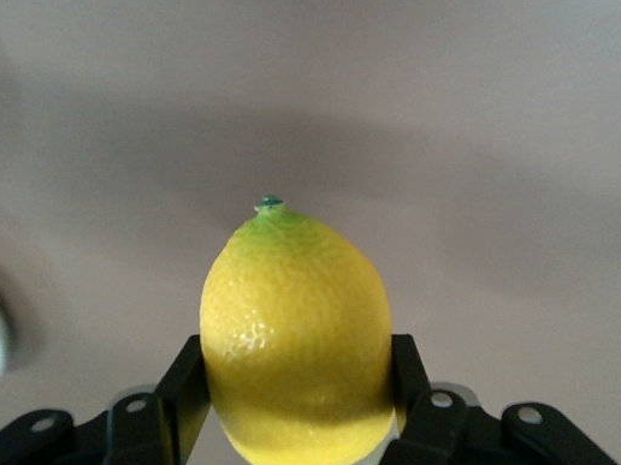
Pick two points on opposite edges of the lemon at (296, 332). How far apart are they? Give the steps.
Physical size ≈ 5.4 cm
Edge pixels: (201, 335), (390, 330)
Size in pixels = √((390 - 201)² + (335 - 330)²) = 189 px
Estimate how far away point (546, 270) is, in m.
0.258
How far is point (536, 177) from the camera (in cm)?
23.2
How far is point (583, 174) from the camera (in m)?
0.225
